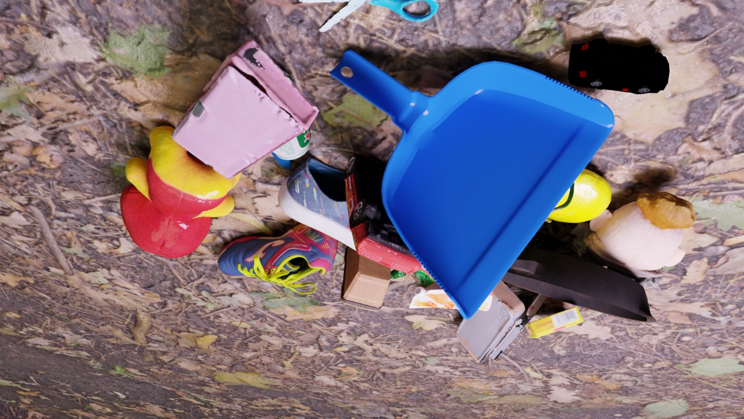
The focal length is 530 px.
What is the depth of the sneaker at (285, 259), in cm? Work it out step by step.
Edges: (230, 242), (329, 269)
Actual size parallel to the image plane ≈ 16.1 cm
Size in the image = √((329 − 230)² + (269 − 242)²) = 103 px
Depth = focal length × actual size ÷ size in the image = 530 × 16.1 ÷ 103 = 82.8 cm
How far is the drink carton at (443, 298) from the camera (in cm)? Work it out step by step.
Edges: (413, 297), (492, 299)
Actual size parallel to the image plane ≈ 12.5 cm
Size in the image = √((492 − 413)² + (299 − 297)²) = 79 px
Depth = focal length × actual size ÷ size in the image = 530 × 12.5 ÷ 79 = 83.9 cm
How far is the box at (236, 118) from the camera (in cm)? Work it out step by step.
Edges: (194, 157), (283, 70)
Actual size parallel to the image plane ≈ 12.8 cm
Size in the image = √((283 − 194)² + (157 − 70)²) = 124 px
Depth = focal length × actual size ÷ size in the image = 530 × 12.8 ÷ 124 = 54.7 cm
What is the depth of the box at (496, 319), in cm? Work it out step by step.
Edges: (542, 295), (477, 361)
Actual size parallel to the image plane ≈ 16.4 cm
Size in the image = √((542 − 477)² + (361 − 295)²) = 93 px
Depth = focal length × actual size ÷ size in the image = 530 × 16.4 ÷ 93 = 93.5 cm
